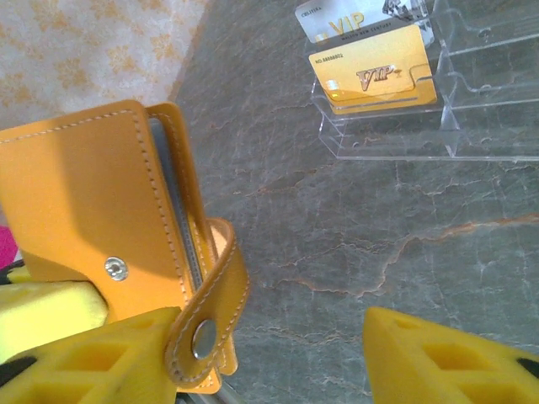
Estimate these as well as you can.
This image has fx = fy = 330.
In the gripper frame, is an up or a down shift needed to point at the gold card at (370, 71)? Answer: Up.
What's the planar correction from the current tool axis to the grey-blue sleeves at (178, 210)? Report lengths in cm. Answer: 3.1 cm left; 2.3 cm up.
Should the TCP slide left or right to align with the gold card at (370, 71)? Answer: Right.
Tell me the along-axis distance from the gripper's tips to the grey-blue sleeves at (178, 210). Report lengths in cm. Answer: 2.5 cm.
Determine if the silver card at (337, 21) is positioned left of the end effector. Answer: No.
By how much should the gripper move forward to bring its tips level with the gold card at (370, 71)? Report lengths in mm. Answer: 178 mm.
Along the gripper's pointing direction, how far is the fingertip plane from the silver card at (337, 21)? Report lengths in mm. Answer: 193 mm.
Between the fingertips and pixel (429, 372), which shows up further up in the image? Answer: The fingertips.
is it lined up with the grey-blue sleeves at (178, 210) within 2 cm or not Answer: No.
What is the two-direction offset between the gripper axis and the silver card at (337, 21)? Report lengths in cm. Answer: 4.5 cm right; 8.4 cm up.
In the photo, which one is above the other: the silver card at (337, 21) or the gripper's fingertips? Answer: The silver card at (337, 21).
